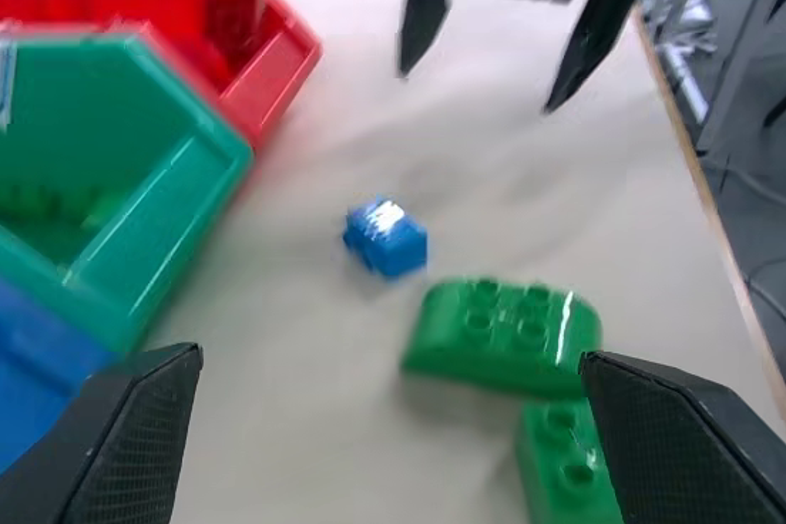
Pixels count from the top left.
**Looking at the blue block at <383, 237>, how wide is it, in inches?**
Around 1.5 in across.

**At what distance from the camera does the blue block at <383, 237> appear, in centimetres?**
About 22.6 cm from the camera.

